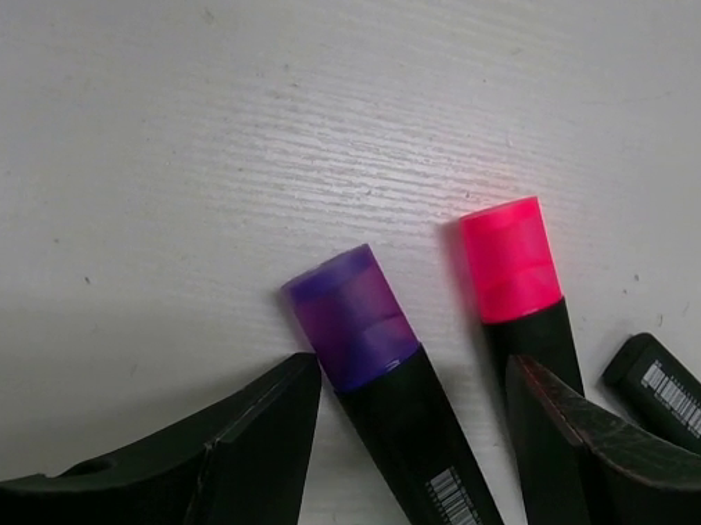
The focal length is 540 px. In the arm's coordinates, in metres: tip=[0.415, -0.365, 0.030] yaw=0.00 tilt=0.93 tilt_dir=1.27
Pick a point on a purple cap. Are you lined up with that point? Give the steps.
Purple cap: at (347, 308)
Spot straight below the gripper: (410, 364)
Error right in the picture ≈ -0.019 m
Error up in the picture ≈ 0.015 m
Picture right, in the arm's axes = (cos(yaw), sin(yaw)) = (cos(0.00), sin(0.00)) = (1.000, 0.000)
Picture up, in the arm's axes = (-sin(yaw), cos(yaw)) = (0.000, 1.000)
Move = error right · picture right + error up · picture up = -0.019 · (1.000, 0.000) + 0.015 · (0.000, 1.000) = (-0.019, 0.015) m
Goal = tip + move = (0.415, -0.365) + (-0.019, 0.015) = (0.396, -0.350) m
Length of the move = √((-0.019)² + 0.015²) = 0.024 m
Lined up (within 0.02 m)? 0.024 ≥ 0.02, so no
